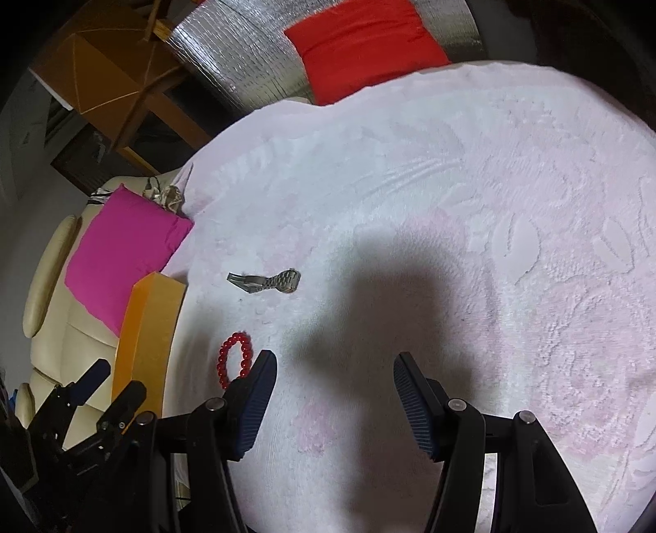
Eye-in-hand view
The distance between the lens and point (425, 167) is 9 inches.
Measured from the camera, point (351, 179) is 11 inches away.
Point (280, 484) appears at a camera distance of 6 inches.
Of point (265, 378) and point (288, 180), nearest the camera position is point (265, 378).
